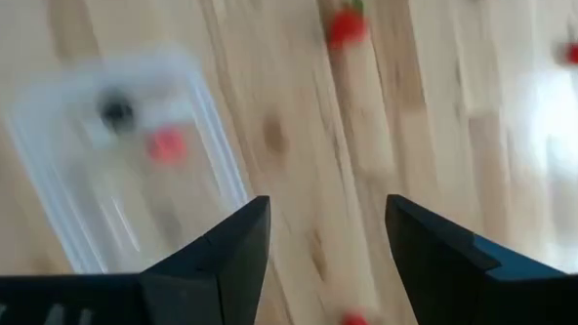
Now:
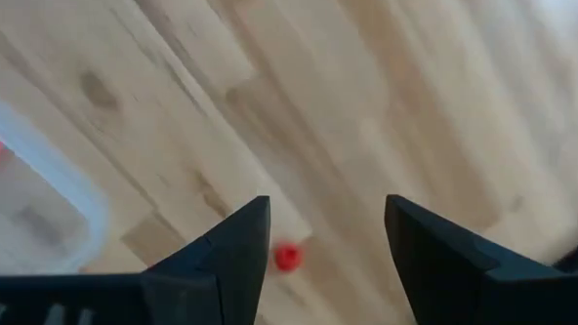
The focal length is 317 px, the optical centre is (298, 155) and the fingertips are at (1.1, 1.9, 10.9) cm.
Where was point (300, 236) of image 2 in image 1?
[370, 312]
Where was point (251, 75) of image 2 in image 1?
[390, 168]
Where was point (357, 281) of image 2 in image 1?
out of view
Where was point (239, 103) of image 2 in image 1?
[372, 187]
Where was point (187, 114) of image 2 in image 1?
[331, 180]
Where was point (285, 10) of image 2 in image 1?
[433, 130]
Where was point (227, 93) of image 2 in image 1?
[368, 177]
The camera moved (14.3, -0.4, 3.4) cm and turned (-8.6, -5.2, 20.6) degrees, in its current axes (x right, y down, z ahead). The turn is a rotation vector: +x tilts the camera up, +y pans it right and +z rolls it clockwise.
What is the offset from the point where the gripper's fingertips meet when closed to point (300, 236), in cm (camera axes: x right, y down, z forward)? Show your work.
Same point in image 1: (370, 312)
Lens distortion: small
Corrected for the turn = (370, 312) rotated by (8.6, 5.2, -20.6) degrees = (437, 223)
Shift in x = 437 - 300 = 137 px
Pixels from centre = 437 - 298 = 139 px
Depth = (focal length × move right - pixels from centre × move ahead) / shift = (317 × 14.3 - 139 × 3.4) / 137 = (4533.1 - 472.6) / 137 = 4060.5 / 137 = 29.6 cm
Right of the camera = (x - centre x) × depth / focal length = (300 - 298) × 29.6 / 317 = 0.2 cm
Down from the camera = (y - centre y) × depth / focal length = (236 - 155) × 29.6 / 317 = 7.6 cm
Offset = (right, down, depth) - fingertips = (0.2, 7.6, 29.6) - (1.1, 1.9, 10.9) = (-0.9, 5.7, 18.7) cm
Between the fingers? no
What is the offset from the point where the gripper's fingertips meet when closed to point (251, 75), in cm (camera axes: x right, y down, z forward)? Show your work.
Same point in image 1: (390, 168)
Lens distortion: small
Corrected for the turn = (390, 168) rotated by (8.6, 5.2, -20.6) degrees = (413, 81)
Shift in x = 413 - 251 = 162 px
Pixels from centre = 413 - 298 = 115 px
Depth = (focal length × move right - pixels from centre × move ahead) / shift = (317 × 14.3 - 115 × 3.4) / 162 = (4533.1 - 391) / 162 = 4142.1 / 162 = 25.6 cm
Right of the camera = (x - centre x) × depth / focal length = (251 - 298) × 25.6 / 317 = -3.8 cm
Down from the camera = (y - centre y) × depth / focal length = (75 - 155) × 25.6 / 317 = -6.5 cm
Offset = (right, down, depth) - fingertips = (-3.8, -6.5, 25.6) - (1.1, 1.9, 10.9) = (-4.9, -8.4, 14.7) cm
Between the fingers? no
